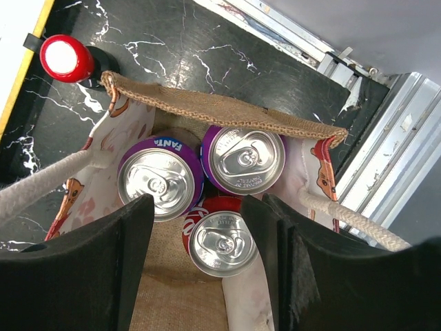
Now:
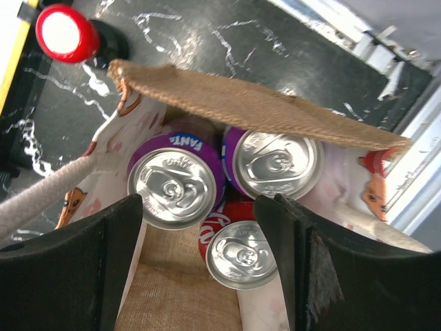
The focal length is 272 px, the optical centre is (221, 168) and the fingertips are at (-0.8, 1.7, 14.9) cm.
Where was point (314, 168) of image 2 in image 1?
[278, 162]
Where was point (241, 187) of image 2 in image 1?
[217, 181]
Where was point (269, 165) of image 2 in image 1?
[239, 160]
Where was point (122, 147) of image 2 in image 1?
[114, 151]
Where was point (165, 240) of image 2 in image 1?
[154, 245]
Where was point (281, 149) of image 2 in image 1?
[249, 147]
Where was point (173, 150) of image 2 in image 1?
[157, 151]
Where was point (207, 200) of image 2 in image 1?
[187, 194]
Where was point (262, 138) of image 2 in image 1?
[232, 138]
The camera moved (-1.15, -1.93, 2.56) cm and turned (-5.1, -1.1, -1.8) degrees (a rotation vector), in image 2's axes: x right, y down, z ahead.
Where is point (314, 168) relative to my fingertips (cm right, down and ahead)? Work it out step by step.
Match in image 1: (278, 162)
Lens distortion: small
Without the rotation = (278, 162) rotated by (5.1, 1.1, 1.8) degrees = (284, 139)
Disparity in x = 284 - 314 = -30 px
Pixels from centre = 284 - 221 = 63 px
Depth = (focal length * move right - pixels from centre * move ahead) / disparity = (272 * (-1.15) - 63 * 2.56) / (-30) = (-312.8 - 161.28) / (-30) = -474.08 / (-30) = 15.8 cm
Right of the camera = (x - centre x) * depth / focal length = (314 - 221) * 15.8 / 272 = 5.4 cm
Down from the camera = (y - centre y) * depth / focal length = (168 - 168) * 15.8 / 272 = 0.0 cm
From the fingertips = (right, down, depth) - fingertips = (5.4, 0.0, 15.8) - (-0.8, 1.7, 14.9) = (6.2, -1.7, 0.9) cm
Is that point where the fingertips would close? no
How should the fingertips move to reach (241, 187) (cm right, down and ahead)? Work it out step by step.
Match in image 1: (217, 181)
Lens distortion: small
Without the rotation = (217, 181) rotated by (5.1, 1.1, 1.8) degrees = (222, 157)
Disparity in y = 157 - 187 = -30 px
Pixels from centre = 157 - 168 = -11 px
Depth = (focal length * move down - pixels from centre * move ahead) / disparity = (272 * (-1.93) - (-11) * 2.56) / (-30) = (-524.96 - (-28.16)) / (-30) = -496.8 / (-30) = 16.6 cm
Right of the camera = (x - centre x) * depth / focal length = (241 - 221) * 16.6 / 272 = 1.2 cm
Down from the camera = (y - centre y) * depth / focal length = (187 - 168) * 16.6 / 272 = 1.2 cm
From the fingertips = (right, down, depth) - fingertips = (1.2, 1.2, 16.6) - (-0.8, 1.7, 14.9) = (2.0, -0.5, 1.7) cm
Is that point where the fingertips would close? maybe
